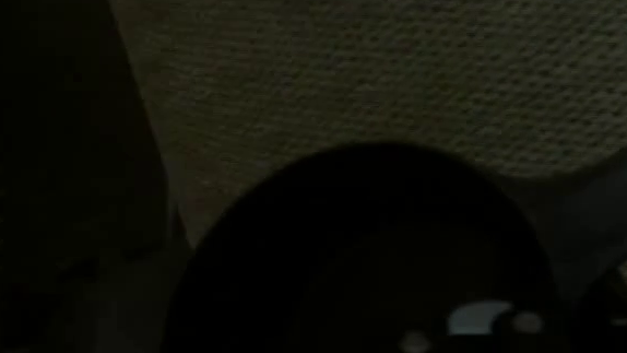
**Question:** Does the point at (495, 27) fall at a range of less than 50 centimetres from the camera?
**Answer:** Yes.

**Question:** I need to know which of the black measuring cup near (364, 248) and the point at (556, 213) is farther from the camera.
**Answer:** The black measuring cup near (364, 248).

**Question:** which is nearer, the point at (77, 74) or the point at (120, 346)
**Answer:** The point at (120, 346).

